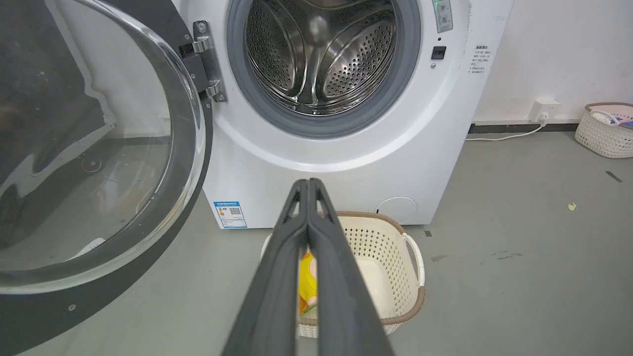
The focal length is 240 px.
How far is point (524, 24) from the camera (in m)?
0.824
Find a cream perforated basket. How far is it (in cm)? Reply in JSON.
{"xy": [379, 239], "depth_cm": 58.7}
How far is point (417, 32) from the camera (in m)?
0.401
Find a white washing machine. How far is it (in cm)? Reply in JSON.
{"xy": [398, 51], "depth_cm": 43.0}
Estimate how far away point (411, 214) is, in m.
0.660
